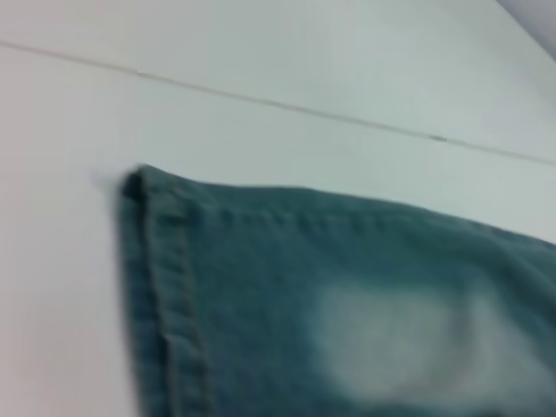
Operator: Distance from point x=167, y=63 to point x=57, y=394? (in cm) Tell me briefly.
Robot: Straight-line distance, point x=57, y=394 to point x=167, y=63: 25.1 centimeters.
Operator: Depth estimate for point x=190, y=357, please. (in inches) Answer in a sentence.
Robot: Looking through the camera, point x=190, y=357 is about 10.8 inches away.
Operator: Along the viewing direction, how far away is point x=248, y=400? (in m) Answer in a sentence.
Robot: The camera sees point x=248, y=400 at a depth of 0.276 meters.
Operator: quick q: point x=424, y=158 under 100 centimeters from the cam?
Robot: yes
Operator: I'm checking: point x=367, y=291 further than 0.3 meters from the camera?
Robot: yes
